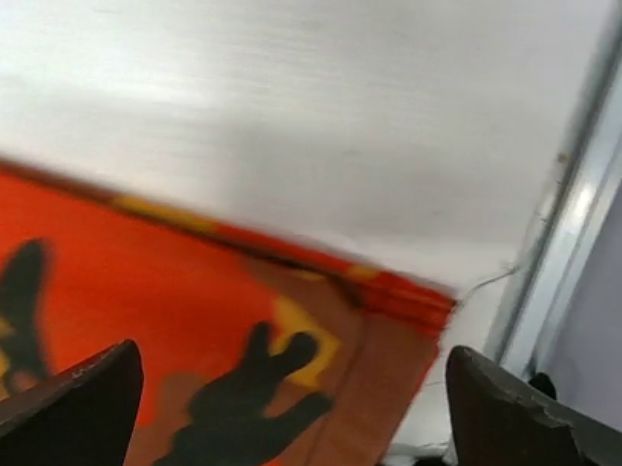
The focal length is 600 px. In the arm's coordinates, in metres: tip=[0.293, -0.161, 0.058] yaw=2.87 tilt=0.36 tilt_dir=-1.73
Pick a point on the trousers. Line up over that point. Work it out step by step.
Trousers: at (55, 299)
Where the gripper would land: (304, 269)
Error right in the image ≈ -0.083 m
Error up in the image ≈ -0.013 m
Image right, in the arm's axes = (cos(yaw), sin(yaw)) = (cos(2.87), sin(2.87)) = (-0.963, 0.268)
Image up, in the arm's axes = (-sin(yaw), cos(yaw)) = (-0.268, -0.963)
Move = error right × image right + error up × image up = -0.083 × (-0.963, 0.268) + (-0.013) × (-0.268, -0.963) = (0.083, -0.010) m
New position = tip + move = (0.293, -0.161) + (0.083, -0.010) = (0.376, -0.171) m
Length of the move = √(0.083² + (-0.010)²) = 0.084 m
Lined up already (within 0.02 m)? 0.084 ≥ 0.02, so no
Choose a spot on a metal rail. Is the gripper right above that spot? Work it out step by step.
Metal rail: at (601, 190)
Where the gripper would land: (304, 269)
Error right in the image ≈ 0.099 m
Error up in the image ≈ 0.018 m
Image right, in the arm's axes = (cos(yaw), sin(yaw)) = (cos(2.87), sin(2.87)) = (-0.963, 0.268)
Image up, in the arm's axes = (-sin(yaw), cos(yaw)) = (-0.268, -0.963)
Move = error right × image right + error up × image up = 0.099 × (-0.963, 0.268) + 0.018 × (-0.268, -0.963) = (-0.100, 0.009) m
New position = tip + move = (0.293, -0.161) + (-0.100, 0.009) = (0.193, -0.152) m
Length of the move = √((-0.100)² + 0.009²) = 0.100 m
Lined up (within 0.02 m)? 0.100 ≥ 0.02, so no
